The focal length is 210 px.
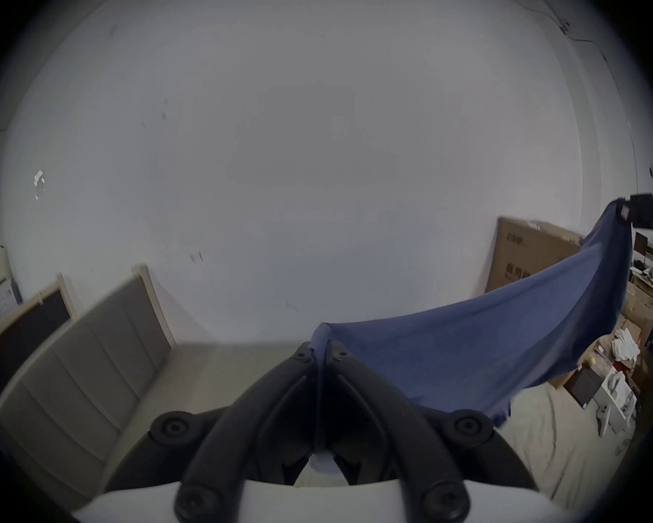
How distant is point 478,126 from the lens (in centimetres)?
57.2

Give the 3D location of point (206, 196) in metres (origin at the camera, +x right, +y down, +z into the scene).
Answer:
(-0.392, -0.214, 0.587)

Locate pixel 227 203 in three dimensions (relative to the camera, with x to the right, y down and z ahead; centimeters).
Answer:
(-31.9, -18.6, 60.4)

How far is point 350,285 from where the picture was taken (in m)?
0.74

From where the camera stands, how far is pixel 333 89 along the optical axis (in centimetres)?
51.4

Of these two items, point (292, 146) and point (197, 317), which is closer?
point (292, 146)

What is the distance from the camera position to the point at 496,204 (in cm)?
68.8

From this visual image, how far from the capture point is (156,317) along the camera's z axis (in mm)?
651

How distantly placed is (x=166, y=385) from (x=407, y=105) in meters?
1.30

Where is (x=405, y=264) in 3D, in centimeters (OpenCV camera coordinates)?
(29.2, 1.3, 73.4)

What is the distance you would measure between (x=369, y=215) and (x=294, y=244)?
0.858 ft

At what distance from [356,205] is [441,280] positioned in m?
0.47

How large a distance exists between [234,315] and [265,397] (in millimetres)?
773

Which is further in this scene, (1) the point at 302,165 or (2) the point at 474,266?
(2) the point at 474,266

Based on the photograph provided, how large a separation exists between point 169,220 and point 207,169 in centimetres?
23.6

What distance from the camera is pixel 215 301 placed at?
713 mm

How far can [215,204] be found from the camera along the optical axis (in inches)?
23.63

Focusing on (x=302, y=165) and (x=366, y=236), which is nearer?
(x=302, y=165)

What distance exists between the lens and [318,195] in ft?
2.06

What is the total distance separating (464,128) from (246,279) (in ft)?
3.28

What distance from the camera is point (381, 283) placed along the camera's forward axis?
0.75 meters
